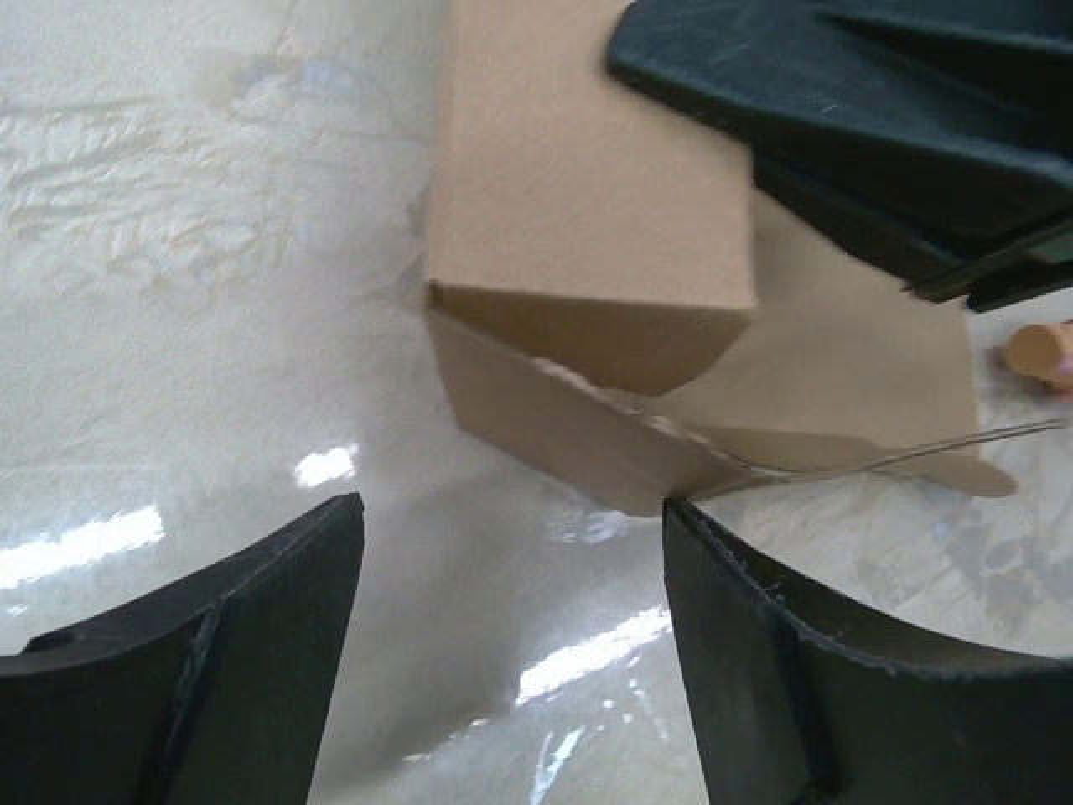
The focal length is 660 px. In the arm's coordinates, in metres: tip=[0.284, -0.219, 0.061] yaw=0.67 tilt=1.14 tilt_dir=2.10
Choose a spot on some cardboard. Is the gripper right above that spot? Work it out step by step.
Cardboard: at (594, 294)
Going straight down, the gripper lands at: (467, 534)
Gap right in the image: about 0.000 m
Gap up in the image: about 0.032 m
Image right, in the arm's axes = (cos(yaw), sin(yaw)) = (cos(0.67), sin(0.67)) = (0.784, 0.621)
Image up, in the arm's axes = (-sin(yaw), cos(yaw)) = (-0.621, 0.784)
Move = gap right * image right + gap up * image up = 0.000 * (0.784, 0.621) + 0.032 * (-0.621, 0.784) = (-0.020, 0.025) m
Target = tip + move = (0.284, -0.219) + (-0.020, 0.025) = (0.264, -0.194) m
Distance to move = sqrt((-0.020)^2 + 0.025^2) = 0.032 m
Lined up (within 0.02 m)? 0.032 >= 0.02, so no
